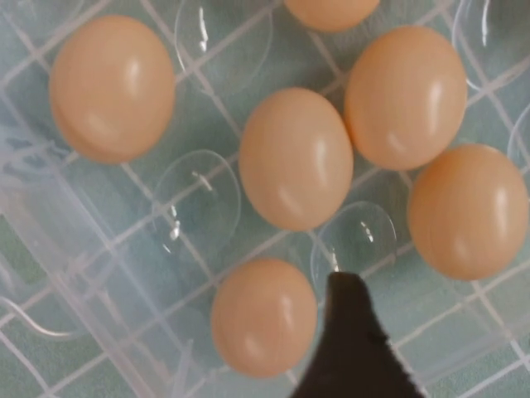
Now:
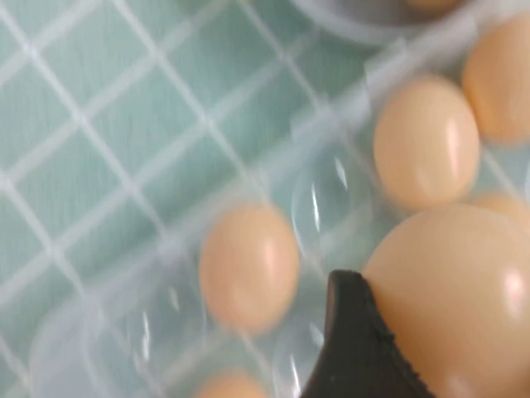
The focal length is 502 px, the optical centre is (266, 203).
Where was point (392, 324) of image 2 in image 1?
moved
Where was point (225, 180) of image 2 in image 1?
out of view
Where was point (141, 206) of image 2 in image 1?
out of view
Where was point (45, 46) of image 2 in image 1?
out of view
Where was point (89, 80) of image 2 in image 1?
out of view
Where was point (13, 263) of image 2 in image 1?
out of view
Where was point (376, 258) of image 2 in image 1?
moved
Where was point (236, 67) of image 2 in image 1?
out of view
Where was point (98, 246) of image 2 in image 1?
out of view
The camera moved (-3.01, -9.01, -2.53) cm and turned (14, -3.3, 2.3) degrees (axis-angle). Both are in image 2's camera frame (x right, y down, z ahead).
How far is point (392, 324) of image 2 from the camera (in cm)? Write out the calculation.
In image 1: it moved, so can't triangulate
Estimated depth ≈ 10.8 cm
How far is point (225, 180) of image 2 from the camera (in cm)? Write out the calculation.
In image 1: out of view, so can't triangulate
Estimated depth ≈ 25.7 cm
